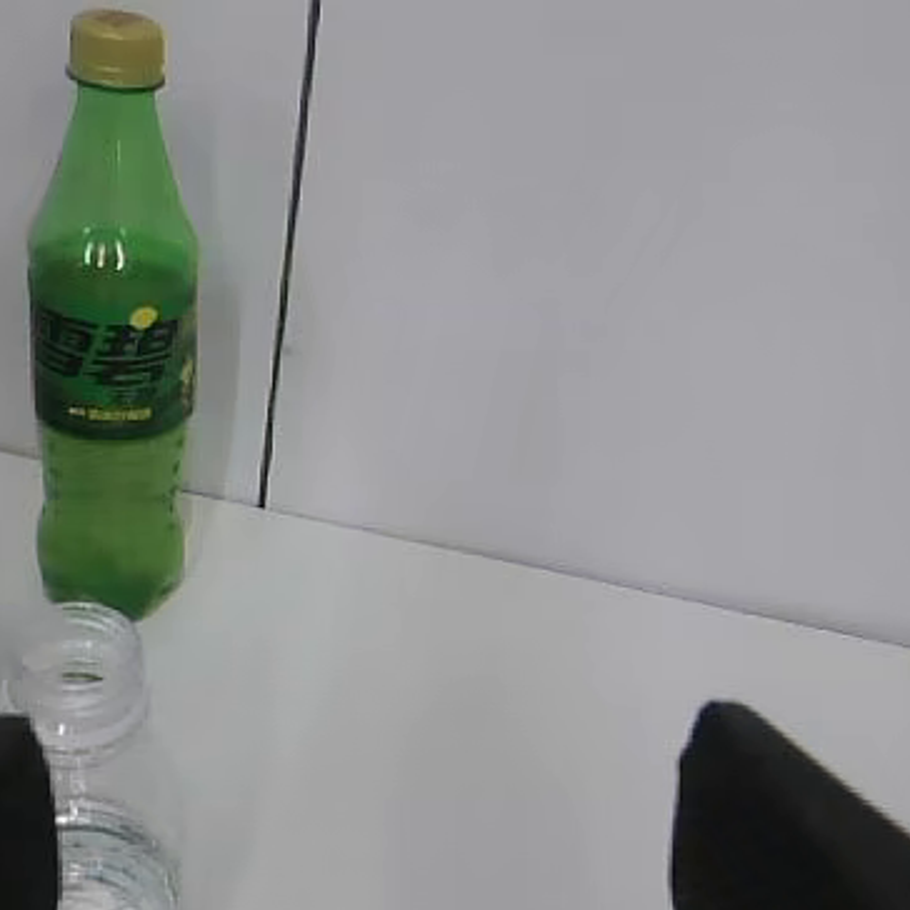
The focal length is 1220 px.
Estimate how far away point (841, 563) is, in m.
0.589
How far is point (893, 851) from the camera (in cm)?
9.1
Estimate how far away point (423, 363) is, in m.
0.567
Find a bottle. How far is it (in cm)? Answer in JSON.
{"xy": [113, 248], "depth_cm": 43.6}
